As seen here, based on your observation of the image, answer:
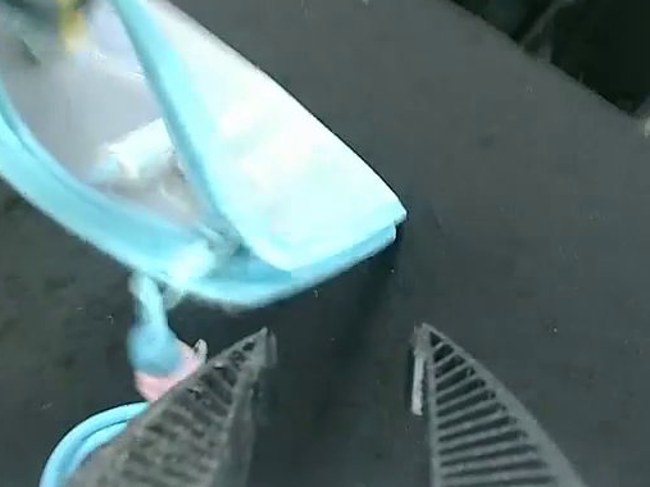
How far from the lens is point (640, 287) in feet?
1.065

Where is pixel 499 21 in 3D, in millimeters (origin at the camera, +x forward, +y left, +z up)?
(809, -243, 310)

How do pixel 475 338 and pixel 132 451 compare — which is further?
pixel 475 338

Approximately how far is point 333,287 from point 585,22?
148.5 centimetres

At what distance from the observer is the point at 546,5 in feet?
2.784

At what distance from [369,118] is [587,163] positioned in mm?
147

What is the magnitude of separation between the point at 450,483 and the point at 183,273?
0.291 feet

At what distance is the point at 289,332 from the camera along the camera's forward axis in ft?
0.876

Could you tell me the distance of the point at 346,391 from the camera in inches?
10.13

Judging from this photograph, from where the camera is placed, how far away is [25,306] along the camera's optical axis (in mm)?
249

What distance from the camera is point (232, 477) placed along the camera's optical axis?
0.325 ft

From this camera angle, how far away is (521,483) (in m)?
0.085

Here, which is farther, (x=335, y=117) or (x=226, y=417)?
(x=335, y=117)

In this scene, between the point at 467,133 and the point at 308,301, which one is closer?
the point at 308,301

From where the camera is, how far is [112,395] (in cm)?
23.6

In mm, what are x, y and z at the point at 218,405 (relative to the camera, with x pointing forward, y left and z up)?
(104, 19, -29)

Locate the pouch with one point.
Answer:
(268, 165)

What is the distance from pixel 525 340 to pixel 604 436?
0.185ft
